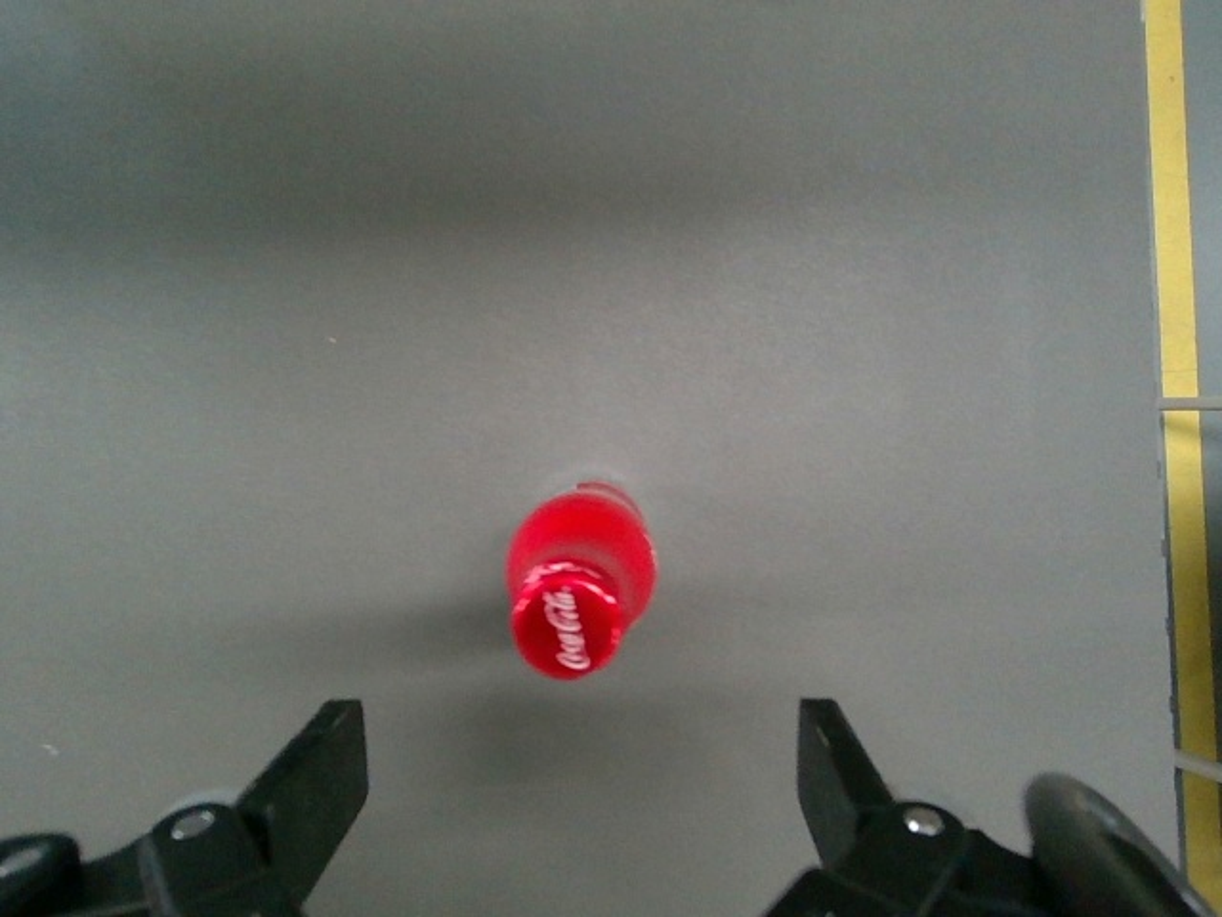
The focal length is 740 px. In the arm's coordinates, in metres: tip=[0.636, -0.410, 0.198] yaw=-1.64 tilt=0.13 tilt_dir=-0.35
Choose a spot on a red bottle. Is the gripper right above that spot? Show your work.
Red bottle: at (579, 568)
Going straight down, the gripper lands at: (587, 569)
Offset right in the picture: about 0.001 m
Offset up in the picture: about 0.029 m
Picture right, in the arm's axes = (cos(yaw), sin(yaw)) = (cos(-1.64), sin(-1.64)) = (-0.069, -0.998)
Picture up, in the arm's axes = (-sin(yaw), cos(yaw)) = (0.998, -0.069)
Move = offset right * picture right + offset up * picture up = 0.001 * (-0.069, -0.998) + 0.029 * (0.998, -0.069) = (0.029, -0.003) m
Goal = tip + move = (0.636, -0.410) + (0.029, -0.003) = (0.665, -0.413) m
Length of the move = sqrt(0.029^2 + (-0.003)^2) = 0.029 m
Lined up (within 0.02 m)? 0.029 >= 0.02, so no
